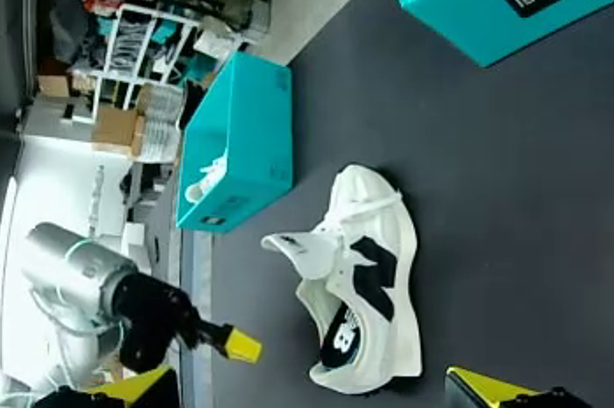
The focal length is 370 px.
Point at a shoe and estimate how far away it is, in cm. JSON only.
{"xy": [352, 262], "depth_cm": 41.2}
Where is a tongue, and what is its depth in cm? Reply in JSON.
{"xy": [310, 250], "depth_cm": 39.2}
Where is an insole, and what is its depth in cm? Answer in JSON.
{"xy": [345, 333], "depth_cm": 41.1}
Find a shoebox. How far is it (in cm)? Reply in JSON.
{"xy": [243, 118], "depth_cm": 66.6}
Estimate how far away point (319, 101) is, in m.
0.658
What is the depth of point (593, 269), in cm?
25.4
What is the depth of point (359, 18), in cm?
57.7
